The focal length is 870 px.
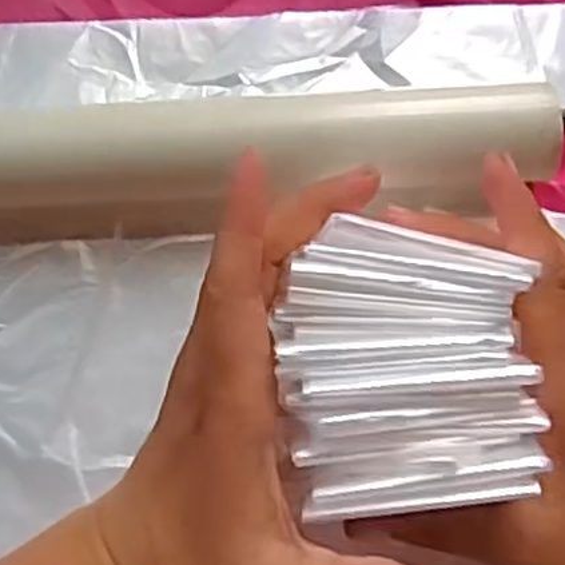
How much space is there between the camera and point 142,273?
349 mm

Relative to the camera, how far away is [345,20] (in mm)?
360

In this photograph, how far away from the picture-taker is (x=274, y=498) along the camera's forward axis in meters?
0.256

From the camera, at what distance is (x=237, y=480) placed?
0.257m

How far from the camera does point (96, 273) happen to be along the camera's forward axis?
0.348 meters

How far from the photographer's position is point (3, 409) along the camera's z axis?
0.340 meters

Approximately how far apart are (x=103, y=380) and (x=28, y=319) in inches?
1.50

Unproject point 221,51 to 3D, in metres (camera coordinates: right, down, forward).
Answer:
(-0.026, -0.099, 0.360)

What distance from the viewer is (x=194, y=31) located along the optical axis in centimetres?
36.3

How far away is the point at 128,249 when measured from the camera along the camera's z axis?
350mm

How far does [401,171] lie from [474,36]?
0.085 meters

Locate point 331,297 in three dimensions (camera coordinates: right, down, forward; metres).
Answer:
(0.014, 0.003, 0.251)

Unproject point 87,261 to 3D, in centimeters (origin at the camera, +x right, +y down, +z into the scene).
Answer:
(-7.8, -0.9, 34.8)

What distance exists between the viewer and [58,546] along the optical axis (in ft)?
0.940

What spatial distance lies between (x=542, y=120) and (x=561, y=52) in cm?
5.4

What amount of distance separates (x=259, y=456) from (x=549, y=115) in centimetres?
16.6
